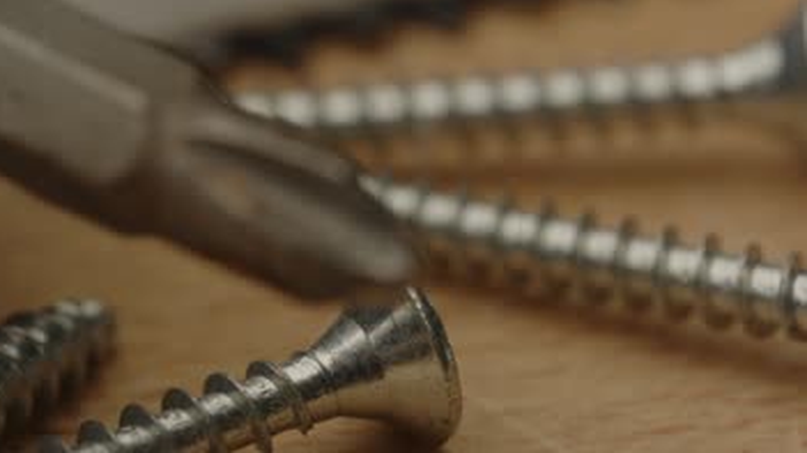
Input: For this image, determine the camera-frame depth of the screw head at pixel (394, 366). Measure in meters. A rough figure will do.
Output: 0.12
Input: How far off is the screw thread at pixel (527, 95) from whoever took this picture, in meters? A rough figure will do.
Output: 0.15
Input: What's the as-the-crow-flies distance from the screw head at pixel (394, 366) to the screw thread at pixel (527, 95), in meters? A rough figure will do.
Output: 0.04
